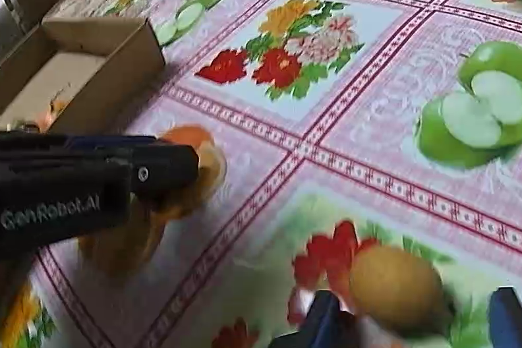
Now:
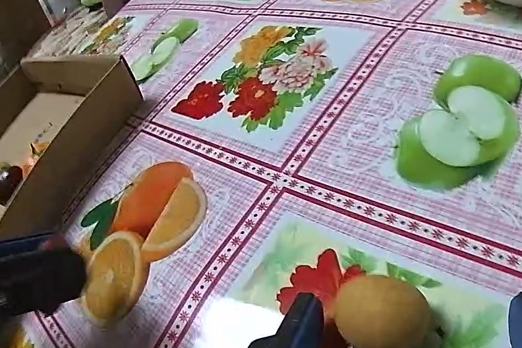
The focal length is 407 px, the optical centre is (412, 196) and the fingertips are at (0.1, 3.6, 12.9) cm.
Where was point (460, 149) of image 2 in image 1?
[481, 131]
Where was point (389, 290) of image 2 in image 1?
[403, 264]
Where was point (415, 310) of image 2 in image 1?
[427, 285]
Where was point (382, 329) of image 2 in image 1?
[395, 301]
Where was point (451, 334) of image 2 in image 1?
[462, 311]
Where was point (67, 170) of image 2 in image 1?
[86, 129]
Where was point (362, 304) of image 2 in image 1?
[376, 276]
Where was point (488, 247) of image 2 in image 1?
[503, 228]
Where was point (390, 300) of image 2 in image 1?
[404, 274]
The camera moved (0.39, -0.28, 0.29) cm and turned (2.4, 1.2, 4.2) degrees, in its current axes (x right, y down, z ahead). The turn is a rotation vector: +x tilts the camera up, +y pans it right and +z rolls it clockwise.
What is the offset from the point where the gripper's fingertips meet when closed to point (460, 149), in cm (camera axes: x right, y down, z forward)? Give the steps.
In image 1: (481, 131)
Lens distortion: small
With the camera's turn undone = (481, 131) rotated by (-2.4, -1.2, -4.2) degrees = (468, 144)
Shift in x = 468 − 460 = 8 px, too small to triangulate
Depth by eye ≈ 16.8 cm
Right of the camera = (x − centre x) × depth / focal length = (460 − 412) × 16.8 / 407 = 2.0 cm
Down from the camera = (y − centre y) × depth / focal length = (149 − 196) × 16.8 / 407 = -1.9 cm
From the fingertips = (right, down, depth) − fingertips = (2.0, -1.9, 16.8) − (0.1, 3.6, 12.9) = (1.9, -5.5, 3.9) cm
Would the fingertips close on that exact spot? no
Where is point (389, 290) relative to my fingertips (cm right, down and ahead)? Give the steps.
In image 1: (403, 264)
Lens distortion: too large to triangulate
Depth by eye ≈ 11.6 cm
Right of the camera = (x − centre x) × depth / focal length = (389 − 412) × 11.6 / 407 = -0.7 cm
Down from the camera = (y − centre y) × depth / focal length = (290 − 196) × 11.6 / 407 = 2.7 cm
From the fingertips = (right, down, depth) − fingertips = (-0.7, 2.7, 11.6) − (0.1, 3.6, 12.9) = (-0.8, -0.9, -1.3) cm
Would the fingertips close on that exact spot? maybe
